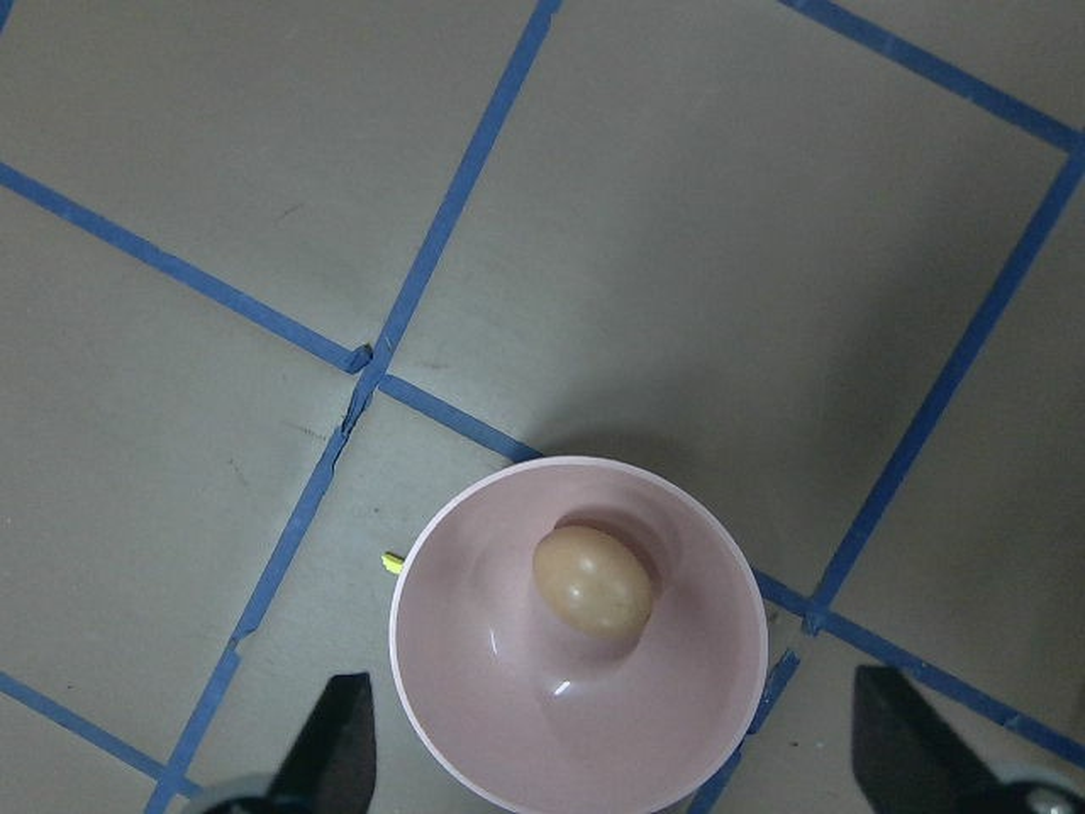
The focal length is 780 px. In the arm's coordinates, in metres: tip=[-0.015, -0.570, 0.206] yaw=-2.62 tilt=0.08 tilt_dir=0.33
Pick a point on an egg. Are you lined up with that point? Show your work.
Egg: pixel (594, 584)
Going straight down, the gripper lands at: (608, 501)
Gap right in the picture ≈ -0.006 m
Gap up in the picture ≈ -0.033 m
Picture right, in the arm's axes = (cos(yaw), sin(yaw)) = (cos(-2.62), sin(-2.62)) = (-0.867, -0.498)
Picture up, in the arm's axes = (-sin(yaw), cos(yaw)) = (0.498, -0.867)
Move = gap right · picture right + gap up · picture up = -0.006 · (-0.867, -0.498) + (-0.033) · (0.498, -0.867) = (-0.011, 0.032) m
Goal = tip + move = (-0.015, -0.570) + (-0.011, 0.032) = (-0.026, -0.538) m
Length of the move = √((-0.011)² + 0.032²) = 0.034 m
Lined up (within 0.02 m)? 0.034 ≥ 0.02, so no
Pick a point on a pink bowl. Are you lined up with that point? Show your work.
Pink bowl: pixel (551, 719)
Going straight down, the gripper lands at: (608, 501)
Gap right in the picture ≈ -0.026 m
Gap up in the picture ≈ -0.104 m
Picture right, in the arm's axes = (cos(yaw), sin(yaw)) = (cos(-2.62), sin(-2.62)) = (-0.867, -0.498)
Picture up, in the arm's axes = (-sin(yaw), cos(yaw)) = (0.498, -0.867)
Move = gap right · picture right + gap up · picture up = -0.026 · (-0.867, -0.498) + (-0.104) · (0.498, -0.867) = (-0.029, 0.103) m
Goal = tip + move = (-0.015, -0.570) + (-0.029, 0.103) = (-0.044, -0.467) m
Length of the move = √((-0.029)² + 0.103²) = 0.107 m
Lined up (within 0.02 m)? 0.107 ≥ 0.02, so no
